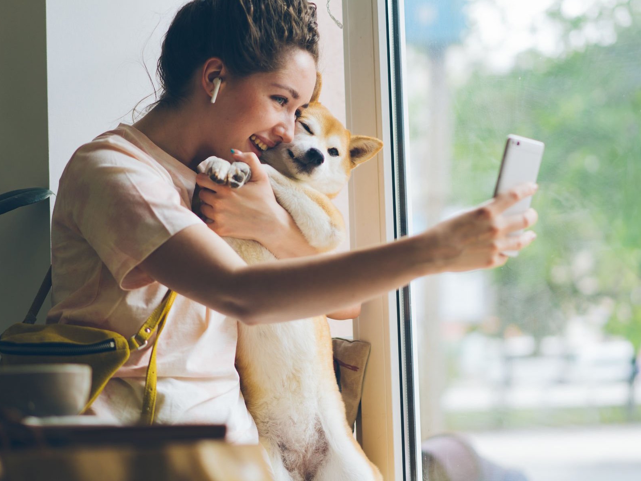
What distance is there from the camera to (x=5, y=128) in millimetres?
1588

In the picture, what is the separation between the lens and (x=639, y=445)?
55.4 inches

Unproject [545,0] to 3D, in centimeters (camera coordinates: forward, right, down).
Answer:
(155, 49, -52)

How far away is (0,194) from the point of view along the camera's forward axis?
1593 mm

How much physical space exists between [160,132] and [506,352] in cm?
84

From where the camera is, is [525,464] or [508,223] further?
[525,464]

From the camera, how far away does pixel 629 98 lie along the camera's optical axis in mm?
1449

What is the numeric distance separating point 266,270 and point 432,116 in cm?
86

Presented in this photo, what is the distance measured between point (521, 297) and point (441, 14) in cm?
67

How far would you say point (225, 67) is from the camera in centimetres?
120

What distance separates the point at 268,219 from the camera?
4.04 feet

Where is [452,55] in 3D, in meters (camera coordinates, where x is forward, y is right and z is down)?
(1.64, 0.30, -0.42)

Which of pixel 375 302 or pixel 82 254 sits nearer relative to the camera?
pixel 82 254

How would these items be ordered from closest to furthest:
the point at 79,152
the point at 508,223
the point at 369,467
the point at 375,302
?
1. the point at 508,223
2. the point at 79,152
3. the point at 369,467
4. the point at 375,302

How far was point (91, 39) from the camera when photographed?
1.59m

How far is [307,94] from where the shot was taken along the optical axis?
1.26m

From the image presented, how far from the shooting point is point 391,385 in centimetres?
155

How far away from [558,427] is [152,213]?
981 mm

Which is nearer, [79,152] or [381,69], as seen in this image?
[79,152]

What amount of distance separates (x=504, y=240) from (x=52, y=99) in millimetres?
1061

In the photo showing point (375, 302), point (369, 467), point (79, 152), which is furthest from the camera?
point (375, 302)

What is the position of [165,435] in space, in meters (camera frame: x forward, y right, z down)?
(0.63, -0.13, 0.17)

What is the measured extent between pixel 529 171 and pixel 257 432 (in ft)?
2.16
